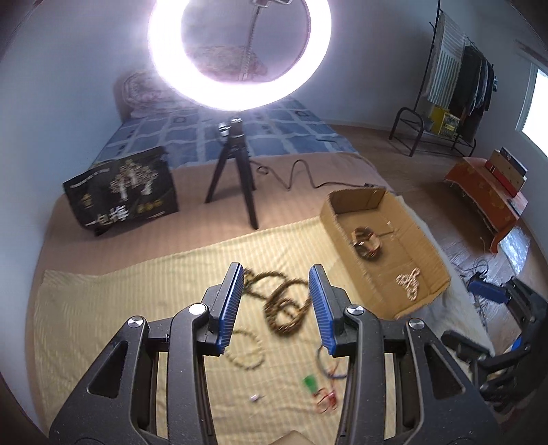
<question>Depth estimate for the cardboard box at pixel <373, 200>, please.</question>
<answer>17.3 in.</answer>
<question>How far away from the viewer does pixel <213, 261> sit?</question>
<answer>13.3 in.</answer>
<question>how far between the black printed bag at pixel <122, 191> and the cardboard box at pixel <373, 200></question>
<answer>20.6 in.</answer>
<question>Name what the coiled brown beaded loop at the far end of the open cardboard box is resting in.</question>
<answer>In the open cardboard box</answer>
<question>Please tell me the depth of the black printed bag at pixel <122, 191> as seen from the camera.</question>
<answer>12.6 in.</answer>
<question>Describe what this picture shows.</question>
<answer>A robot gripper with two fingers reaches over a cloth-covered surface with bracelet-like loops, an open cardboard box and a black patterned bag, while a lit ring light on a tripod stands behind them in a room with a bed.</answer>
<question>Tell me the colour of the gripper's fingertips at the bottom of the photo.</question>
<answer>The gripper's fingertips are blue.</answer>
